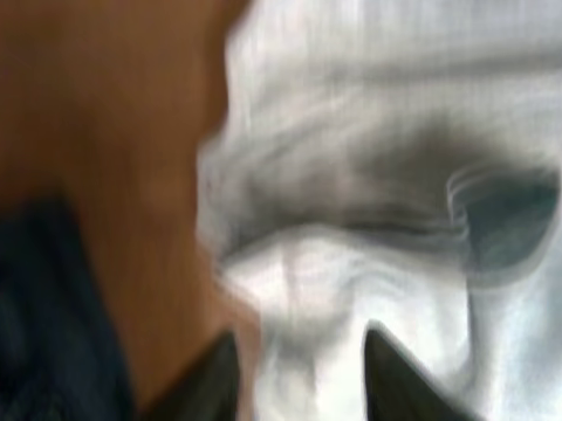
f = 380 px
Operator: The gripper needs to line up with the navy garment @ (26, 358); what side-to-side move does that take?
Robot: Left by 10.6 centimeters.
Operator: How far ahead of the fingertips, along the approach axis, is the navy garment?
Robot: 3.3 centimeters.
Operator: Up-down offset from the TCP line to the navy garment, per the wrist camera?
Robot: Down by 4.2 centimeters.
